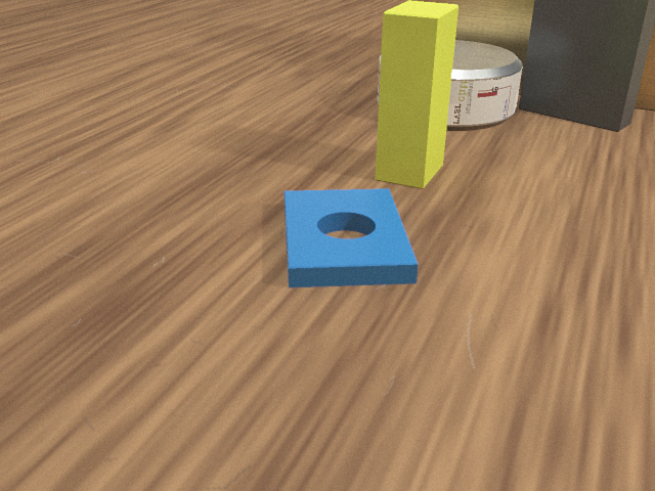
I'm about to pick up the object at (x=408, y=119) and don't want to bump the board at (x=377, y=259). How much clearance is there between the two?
about 2.3 cm

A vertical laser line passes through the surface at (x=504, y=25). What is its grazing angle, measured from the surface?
about 0°

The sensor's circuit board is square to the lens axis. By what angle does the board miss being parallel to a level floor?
about 61°

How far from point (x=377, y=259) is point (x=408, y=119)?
about 9.0 cm

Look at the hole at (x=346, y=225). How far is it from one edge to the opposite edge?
about 2.3 cm

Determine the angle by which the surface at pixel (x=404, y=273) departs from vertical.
about 0°

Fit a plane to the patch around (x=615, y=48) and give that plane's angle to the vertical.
about 0°

